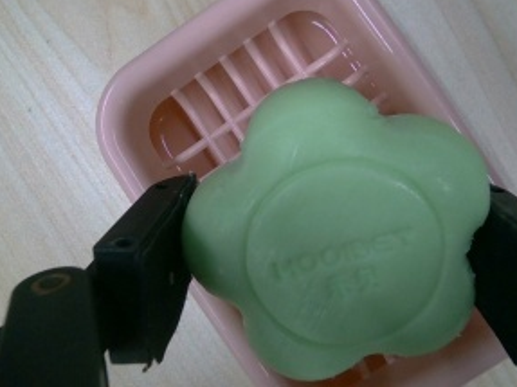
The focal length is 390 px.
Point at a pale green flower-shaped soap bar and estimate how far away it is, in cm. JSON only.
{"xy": [330, 224], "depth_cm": 6.9}
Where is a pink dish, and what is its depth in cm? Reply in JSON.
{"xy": [299, 24], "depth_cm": 11.2}
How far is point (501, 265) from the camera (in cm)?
7.5
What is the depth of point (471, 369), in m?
0.104
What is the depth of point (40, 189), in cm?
14.1
